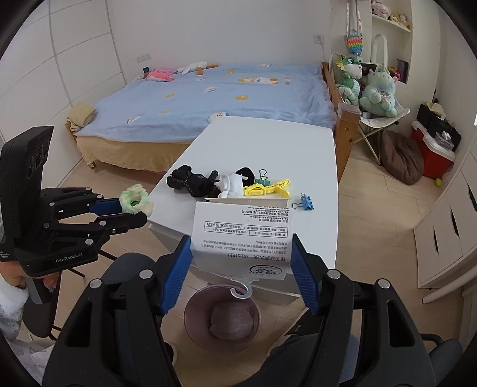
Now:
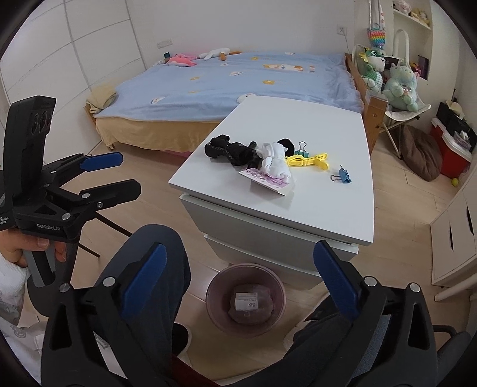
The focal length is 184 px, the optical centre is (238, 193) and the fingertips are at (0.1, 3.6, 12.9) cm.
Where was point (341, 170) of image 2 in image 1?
[303, 197]
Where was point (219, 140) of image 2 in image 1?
[180, 172]
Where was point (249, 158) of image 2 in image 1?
[208, 189]
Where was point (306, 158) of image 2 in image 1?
[266, 187]
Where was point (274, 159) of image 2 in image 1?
[230, 192]
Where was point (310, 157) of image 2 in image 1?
[270, 185]
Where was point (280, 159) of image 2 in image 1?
[237, 191]
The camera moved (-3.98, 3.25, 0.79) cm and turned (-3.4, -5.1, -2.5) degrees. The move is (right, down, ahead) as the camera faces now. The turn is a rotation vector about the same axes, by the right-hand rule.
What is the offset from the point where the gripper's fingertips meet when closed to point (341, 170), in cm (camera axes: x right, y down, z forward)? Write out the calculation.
Match in image 1: (303, 197)
Lens distortion: too large to triangulate
Depth by eye ≈ 26.7 cm
Right of the camera ≈ 16.9 cm
Down from the camera ≈ -3.7 cm
Offset = (right, down, depth) - fingertips = (16.9, -3.7, 26.7) - (0.1, 3.6, 12.9) = (16.8, -7.3, 13.8) cm
Between the fingers? no
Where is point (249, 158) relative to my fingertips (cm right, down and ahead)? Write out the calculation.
Match in image 1: (208, 189)
Lens distortion: small
With the camera's turn undone = (208, 189) rotated by (3.4, 5.1, 2.5) degrees = (225, 177)
Disparity in x = 225 - 249 = -24 px
Pixels from centre = 225 - 238 = -13 px
Depth = (focal length · move right - pixels from centre · move ahead) / disparity = (184 · (-3.98) - (-13) · 0.79) / (-24) = (-732.32 - (-10.27)) / (-24) = -722.05 / (-24) = 30.1 cm
Right of the camera = (x - centre x) · depth / focal length = (249 - 238) · 30.1 / 184 = 1.8 cm
Down from the camera = (y - centre y) · depth / focal length = (158 - 193) · 30.1 / 184 = -5.7 cm
Offset = (right, down, depth) - fingertips = (1.8, -5.7, 30.1) - (0.1, 3.6, 12.9) = (1.7, -9.3, 17.2) cm
Between the fingers? no
